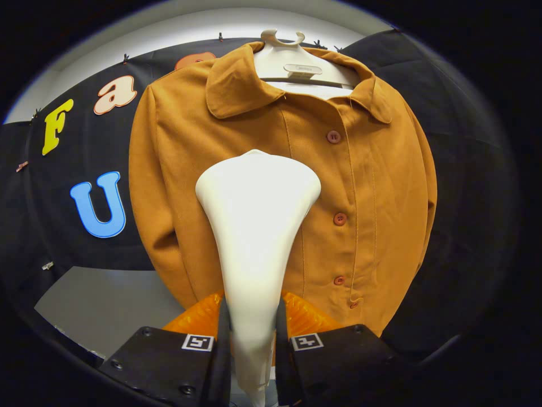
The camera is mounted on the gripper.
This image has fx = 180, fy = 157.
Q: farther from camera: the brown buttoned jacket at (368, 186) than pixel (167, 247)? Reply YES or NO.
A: YES
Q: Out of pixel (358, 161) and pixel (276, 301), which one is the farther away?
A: pixel (358, 161)
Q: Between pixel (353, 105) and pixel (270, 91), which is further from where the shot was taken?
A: pixel (353, 105)
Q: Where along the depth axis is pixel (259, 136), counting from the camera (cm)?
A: 17.0 cm
